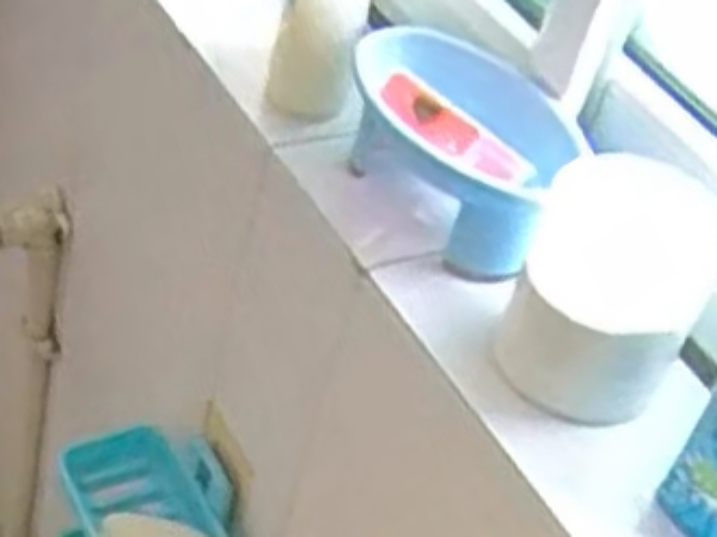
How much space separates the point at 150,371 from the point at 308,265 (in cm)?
18.8

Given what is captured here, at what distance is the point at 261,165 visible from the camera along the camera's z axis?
4.060ft

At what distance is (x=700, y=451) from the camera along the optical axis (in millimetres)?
633

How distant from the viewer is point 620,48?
759 millimetres

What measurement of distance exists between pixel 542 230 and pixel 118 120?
0.641 meters

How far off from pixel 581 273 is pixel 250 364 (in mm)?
632

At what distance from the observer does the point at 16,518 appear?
1.390 metres

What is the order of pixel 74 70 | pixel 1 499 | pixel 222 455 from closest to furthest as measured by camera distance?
pixel 222 455
pixel 74 70
pixel 1 499

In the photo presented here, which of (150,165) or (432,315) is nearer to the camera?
(432,315)

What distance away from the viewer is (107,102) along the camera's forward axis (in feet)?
4.044

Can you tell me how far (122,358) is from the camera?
4.312ft

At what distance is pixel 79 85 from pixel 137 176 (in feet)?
0.326

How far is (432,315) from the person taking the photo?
2.420 ft

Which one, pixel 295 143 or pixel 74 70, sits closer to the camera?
pixel 295 143

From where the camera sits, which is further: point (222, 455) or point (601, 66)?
point (222, 455)

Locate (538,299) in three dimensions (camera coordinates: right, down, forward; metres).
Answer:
(0.085, 0.015, 0.683)

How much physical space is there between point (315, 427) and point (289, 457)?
4.1 centimetres

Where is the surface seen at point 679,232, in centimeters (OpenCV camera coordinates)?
(15.3, -1.7, 69.8)

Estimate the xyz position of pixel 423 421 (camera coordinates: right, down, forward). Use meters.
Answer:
(0.059, 0.139, 1.294)

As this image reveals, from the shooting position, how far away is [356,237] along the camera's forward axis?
0.823 metres

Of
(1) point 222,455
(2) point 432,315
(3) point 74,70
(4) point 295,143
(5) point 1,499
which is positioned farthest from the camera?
(5) point 1,499

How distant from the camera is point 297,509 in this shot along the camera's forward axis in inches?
52.28

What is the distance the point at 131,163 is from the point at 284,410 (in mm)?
267
